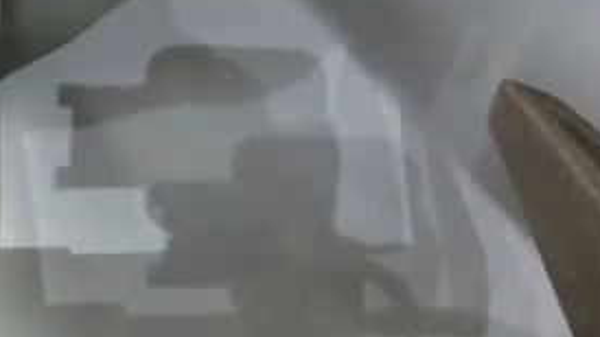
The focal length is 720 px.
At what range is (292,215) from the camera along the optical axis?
0.637 feet

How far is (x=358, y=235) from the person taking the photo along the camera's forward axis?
201mm

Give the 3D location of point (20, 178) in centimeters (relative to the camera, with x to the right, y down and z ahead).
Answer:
(-6.7, 0.3, 16.5)

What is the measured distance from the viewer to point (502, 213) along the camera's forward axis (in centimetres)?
22.2

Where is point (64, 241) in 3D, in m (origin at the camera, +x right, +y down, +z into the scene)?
(-0.057, 0.018, 0.167)

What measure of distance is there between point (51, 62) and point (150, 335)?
72 millimetres

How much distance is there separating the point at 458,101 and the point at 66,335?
0.430 feet

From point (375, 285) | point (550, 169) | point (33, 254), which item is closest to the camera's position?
point (550, 169)

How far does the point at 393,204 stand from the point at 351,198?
13 mm

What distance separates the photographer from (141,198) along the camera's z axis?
17.7 cm

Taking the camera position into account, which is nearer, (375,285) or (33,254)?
(33,254)

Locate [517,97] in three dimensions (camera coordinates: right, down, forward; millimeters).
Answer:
(34, -12, 121)

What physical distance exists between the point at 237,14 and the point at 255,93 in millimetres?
23

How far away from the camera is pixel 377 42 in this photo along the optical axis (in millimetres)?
216

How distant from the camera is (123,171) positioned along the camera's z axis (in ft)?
0.58

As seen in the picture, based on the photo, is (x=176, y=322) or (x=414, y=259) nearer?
(x=176, y=322)

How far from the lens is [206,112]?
7.44 inches

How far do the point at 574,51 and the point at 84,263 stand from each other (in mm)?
170

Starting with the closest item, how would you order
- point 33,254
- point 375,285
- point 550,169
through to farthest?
1. point 550,169
2. point 33,254
3. point 375,285

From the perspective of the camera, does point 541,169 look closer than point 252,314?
Yes

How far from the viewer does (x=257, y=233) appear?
189mm

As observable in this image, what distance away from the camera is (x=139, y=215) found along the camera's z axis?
0.18 m
